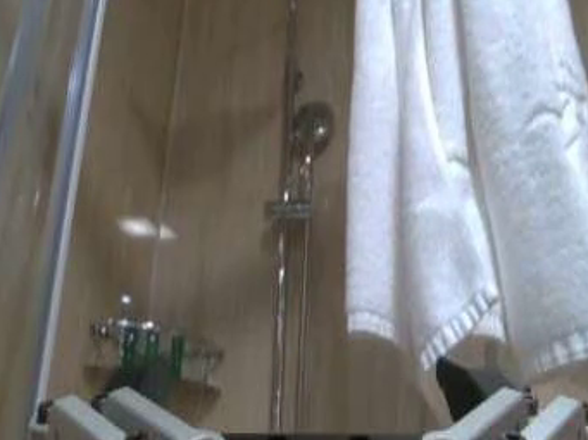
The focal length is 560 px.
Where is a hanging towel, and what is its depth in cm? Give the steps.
Position in the image: (476, 94)
Endpoints: (351, 101), (580, 58)
Size in pixels = sqrt((580 - 351)^2 + (101 - 58)^2) = 233 px
Physical size: about 22.2 cm
Distance from the camera = focal length * physical size / size in pixels = 560 * 22.2 / 233 = 53.4 cm
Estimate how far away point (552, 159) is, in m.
0.466
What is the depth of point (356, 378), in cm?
110.4
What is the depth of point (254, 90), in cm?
140.2
